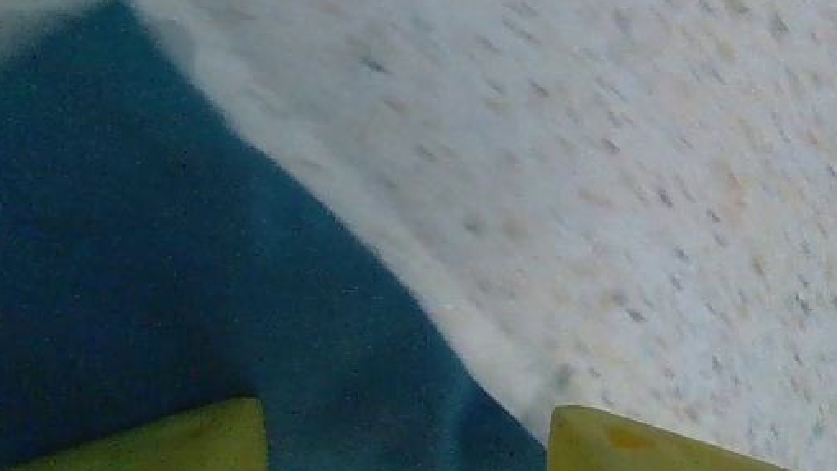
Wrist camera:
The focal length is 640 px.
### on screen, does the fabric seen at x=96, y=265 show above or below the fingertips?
Above

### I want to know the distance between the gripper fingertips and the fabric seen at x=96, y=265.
About 4.9 centimetres

